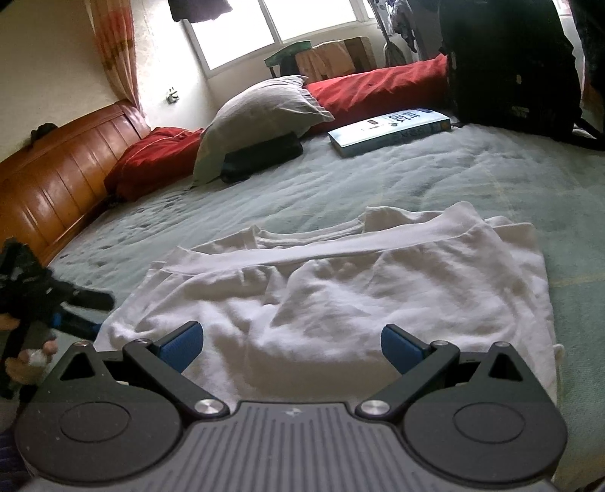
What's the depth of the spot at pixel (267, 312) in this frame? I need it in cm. I'd estimate 22.8 centimetres.
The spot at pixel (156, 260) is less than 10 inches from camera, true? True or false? False
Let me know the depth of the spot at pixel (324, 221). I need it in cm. Around 34.2 centimetres.
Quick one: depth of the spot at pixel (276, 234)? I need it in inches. Estimated at 13.8 inches.
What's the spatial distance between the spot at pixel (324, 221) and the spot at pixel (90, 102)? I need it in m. Approximately 1.762 metres.
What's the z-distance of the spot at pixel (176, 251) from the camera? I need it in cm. Its depth is about 36.9 centimetres.
